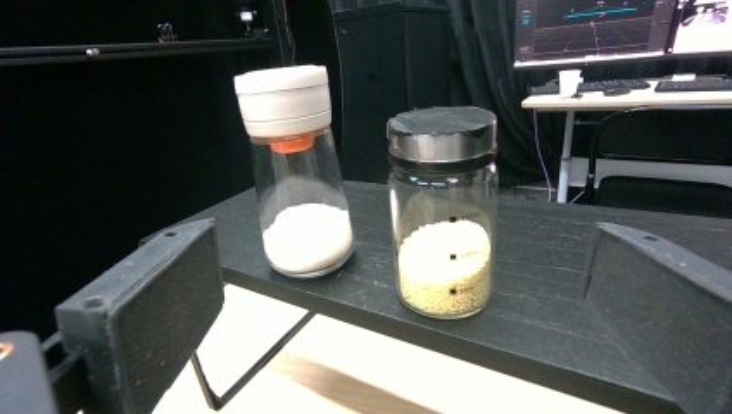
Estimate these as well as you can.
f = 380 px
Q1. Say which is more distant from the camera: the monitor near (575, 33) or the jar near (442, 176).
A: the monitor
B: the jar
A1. A

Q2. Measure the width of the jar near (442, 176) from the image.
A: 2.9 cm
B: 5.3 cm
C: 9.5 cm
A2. B

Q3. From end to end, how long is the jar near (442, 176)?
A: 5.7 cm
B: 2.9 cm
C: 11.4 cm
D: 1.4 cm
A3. C

